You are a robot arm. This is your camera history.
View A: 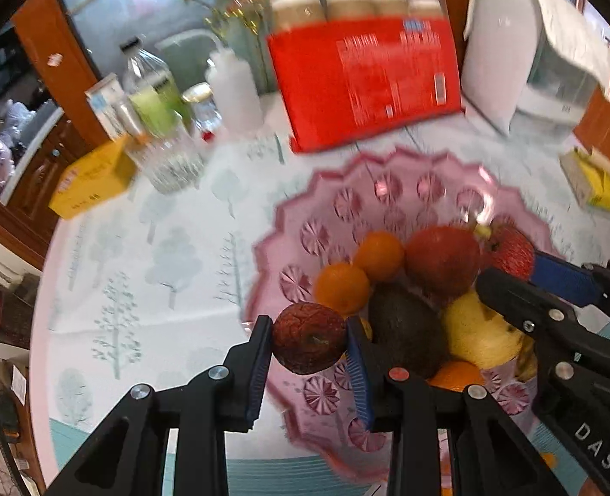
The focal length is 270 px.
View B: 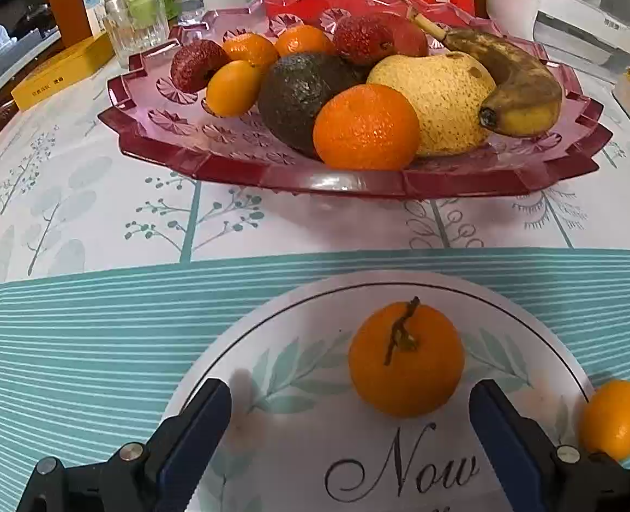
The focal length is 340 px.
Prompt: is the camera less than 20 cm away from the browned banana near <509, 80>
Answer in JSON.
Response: {"result": true}

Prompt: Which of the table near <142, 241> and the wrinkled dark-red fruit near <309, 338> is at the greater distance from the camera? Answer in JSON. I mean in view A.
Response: {"result": "table"}

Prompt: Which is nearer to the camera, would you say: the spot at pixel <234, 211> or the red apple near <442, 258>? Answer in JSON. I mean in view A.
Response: {"result": "red apple near <442, 258>"}

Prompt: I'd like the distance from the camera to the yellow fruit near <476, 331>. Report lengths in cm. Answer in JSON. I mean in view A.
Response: {"result_cm": 15.0}

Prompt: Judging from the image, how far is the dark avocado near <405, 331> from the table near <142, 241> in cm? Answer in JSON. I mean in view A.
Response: {"result_cm": 30.8}

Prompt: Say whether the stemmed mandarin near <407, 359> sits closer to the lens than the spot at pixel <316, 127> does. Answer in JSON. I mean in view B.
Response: {"result": true}

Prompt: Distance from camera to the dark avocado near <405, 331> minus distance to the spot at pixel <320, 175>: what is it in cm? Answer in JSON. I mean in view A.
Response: {"result_cm": -5.2}

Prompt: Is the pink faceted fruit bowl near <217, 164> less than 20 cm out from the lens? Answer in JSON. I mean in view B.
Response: {"result": true}

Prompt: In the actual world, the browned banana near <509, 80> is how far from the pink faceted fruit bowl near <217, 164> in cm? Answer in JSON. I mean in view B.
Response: {"result_cm": 13.6}

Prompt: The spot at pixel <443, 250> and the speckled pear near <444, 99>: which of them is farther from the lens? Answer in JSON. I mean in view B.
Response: {"result": "spot at pixel <443, 250>"}

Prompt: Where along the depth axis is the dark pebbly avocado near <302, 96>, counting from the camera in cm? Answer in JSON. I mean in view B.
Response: {"result_cm": 15.3}

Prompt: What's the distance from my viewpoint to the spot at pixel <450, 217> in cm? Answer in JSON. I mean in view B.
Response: {"result_cm": 16.5}

